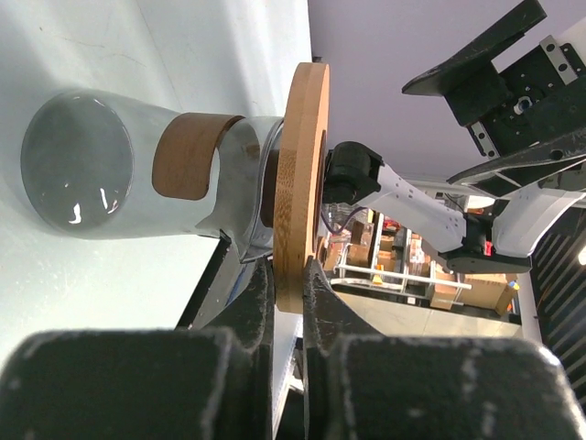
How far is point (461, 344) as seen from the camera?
0.111ft

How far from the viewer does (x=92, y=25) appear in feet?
0.70

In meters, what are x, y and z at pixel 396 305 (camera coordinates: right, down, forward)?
(1.245, 1.032, 4.456)

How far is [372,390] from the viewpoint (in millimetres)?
32

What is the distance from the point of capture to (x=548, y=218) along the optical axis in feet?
1.61

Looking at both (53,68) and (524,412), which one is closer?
(524,412)

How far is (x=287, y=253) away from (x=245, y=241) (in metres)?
0.04

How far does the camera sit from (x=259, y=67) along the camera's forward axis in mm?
459

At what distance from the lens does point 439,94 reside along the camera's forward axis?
1.143 ft

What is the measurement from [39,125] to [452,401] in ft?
0.76

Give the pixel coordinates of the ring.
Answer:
(302, 165)

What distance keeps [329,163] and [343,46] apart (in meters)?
0.33

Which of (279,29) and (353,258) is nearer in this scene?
(279,29)

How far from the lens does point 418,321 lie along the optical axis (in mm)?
4381

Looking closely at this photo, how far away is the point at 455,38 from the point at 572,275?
3979mm

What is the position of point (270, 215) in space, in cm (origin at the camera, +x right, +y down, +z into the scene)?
(-1.1, -0.3, 16.0)

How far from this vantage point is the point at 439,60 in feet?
2.29

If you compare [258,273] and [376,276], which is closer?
[258,273]
